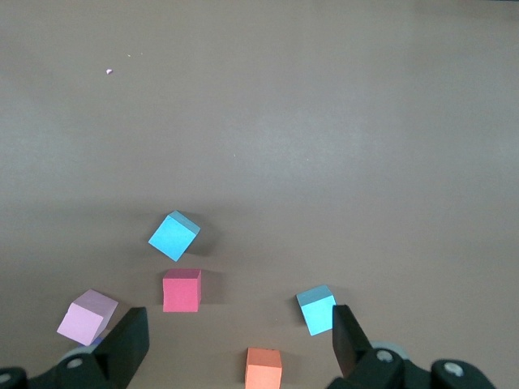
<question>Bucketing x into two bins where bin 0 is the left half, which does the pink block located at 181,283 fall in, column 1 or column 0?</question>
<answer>column 0</answer>
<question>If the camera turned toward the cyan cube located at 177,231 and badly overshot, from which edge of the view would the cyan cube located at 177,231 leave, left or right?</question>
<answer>right</answer>
